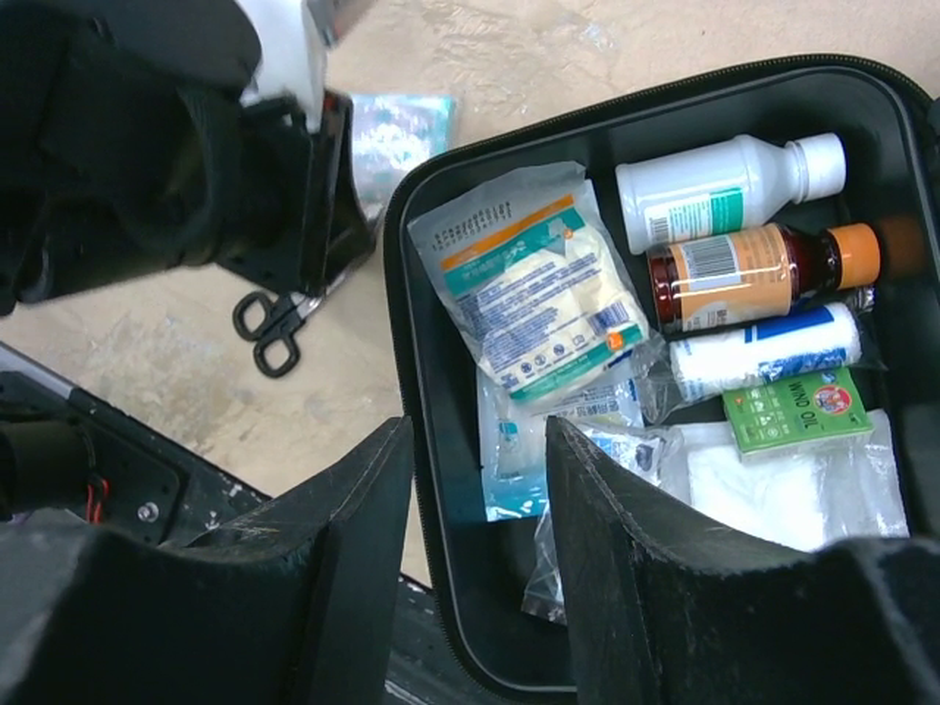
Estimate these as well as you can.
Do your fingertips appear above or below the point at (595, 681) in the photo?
In the photo, the fingertips are above the point at (595, 681).

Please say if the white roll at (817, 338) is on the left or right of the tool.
Easy: right.

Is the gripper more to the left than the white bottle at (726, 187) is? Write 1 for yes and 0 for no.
1

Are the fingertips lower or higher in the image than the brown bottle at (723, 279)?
The fingertips are lower in the image.

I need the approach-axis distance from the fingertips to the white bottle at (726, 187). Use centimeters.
14.8 centimeters more.

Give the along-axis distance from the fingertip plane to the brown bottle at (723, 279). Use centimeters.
Estimated 11.5 centimeters.

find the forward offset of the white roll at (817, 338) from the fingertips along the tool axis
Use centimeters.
9.4 centimeters ahead.

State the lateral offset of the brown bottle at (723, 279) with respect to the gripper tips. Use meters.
0.111 meters right or so.

